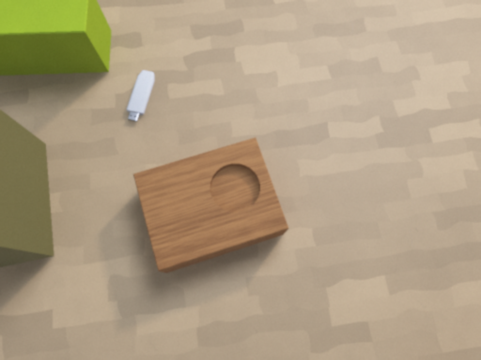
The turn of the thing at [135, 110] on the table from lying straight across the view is 78°.
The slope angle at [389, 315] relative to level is 0°.
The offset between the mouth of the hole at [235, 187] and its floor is 0.5 cm.
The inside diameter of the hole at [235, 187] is 3.4 cm.
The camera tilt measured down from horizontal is 74°.
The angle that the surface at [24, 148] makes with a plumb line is 0°.
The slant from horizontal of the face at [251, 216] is 0°.
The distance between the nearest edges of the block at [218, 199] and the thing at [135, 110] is 5.2 cm.
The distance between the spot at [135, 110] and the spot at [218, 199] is 10.4 cm.
